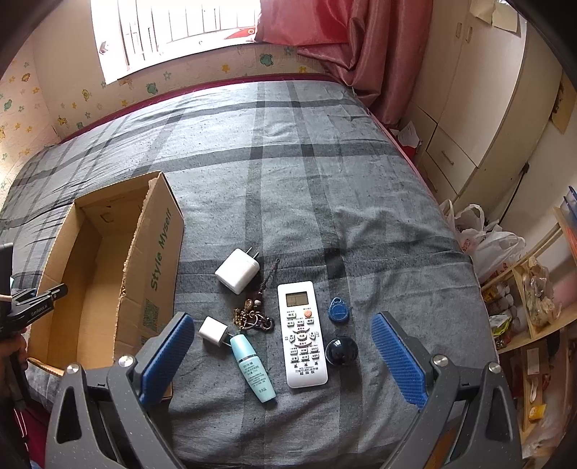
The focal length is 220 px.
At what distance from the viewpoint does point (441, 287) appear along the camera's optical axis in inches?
10.71

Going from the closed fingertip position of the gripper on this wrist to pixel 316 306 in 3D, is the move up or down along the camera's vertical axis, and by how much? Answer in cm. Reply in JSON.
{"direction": "down", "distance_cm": 3.4}

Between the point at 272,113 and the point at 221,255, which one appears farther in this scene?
the point at 272,113

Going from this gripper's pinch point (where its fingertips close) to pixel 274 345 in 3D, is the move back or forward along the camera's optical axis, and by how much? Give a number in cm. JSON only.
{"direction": "forward", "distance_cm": 13.0}

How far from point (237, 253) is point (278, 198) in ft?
0.446

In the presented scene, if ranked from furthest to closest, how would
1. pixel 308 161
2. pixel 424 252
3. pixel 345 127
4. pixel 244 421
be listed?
pixel 345 127, pixel 308 161, pixel 424 252, pixel 244 421

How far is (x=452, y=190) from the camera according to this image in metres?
0.855

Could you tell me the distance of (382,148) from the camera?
47.0 cm

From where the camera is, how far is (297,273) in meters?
0.308

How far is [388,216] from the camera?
1.153ft

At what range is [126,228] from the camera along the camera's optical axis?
1.137ft

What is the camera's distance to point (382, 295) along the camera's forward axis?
28.3cm

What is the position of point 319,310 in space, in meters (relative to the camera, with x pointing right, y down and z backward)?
(0.046, 0.079, -0.280)

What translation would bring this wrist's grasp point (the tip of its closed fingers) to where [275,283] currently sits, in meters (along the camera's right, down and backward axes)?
(-0.013, 0.009, -0.173)

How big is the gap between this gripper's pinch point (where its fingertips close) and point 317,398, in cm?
16.5

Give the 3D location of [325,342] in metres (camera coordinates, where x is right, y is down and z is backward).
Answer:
(0.051, 0.115, -0.258)

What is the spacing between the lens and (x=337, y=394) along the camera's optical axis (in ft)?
0.715

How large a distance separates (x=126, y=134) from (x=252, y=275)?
2.571 ft

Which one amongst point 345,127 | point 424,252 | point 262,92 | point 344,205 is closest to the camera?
point 424,252

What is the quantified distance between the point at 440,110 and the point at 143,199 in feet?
4.345

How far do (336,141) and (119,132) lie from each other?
2.714 feet

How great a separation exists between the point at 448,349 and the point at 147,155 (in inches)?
30.78

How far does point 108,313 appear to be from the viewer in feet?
0.891

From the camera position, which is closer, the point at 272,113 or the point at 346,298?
the point at 346,298

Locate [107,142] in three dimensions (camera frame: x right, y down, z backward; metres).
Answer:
(-0.696, -0.423, -0.585)

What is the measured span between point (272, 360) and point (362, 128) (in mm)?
591

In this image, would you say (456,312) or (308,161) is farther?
(308,161)
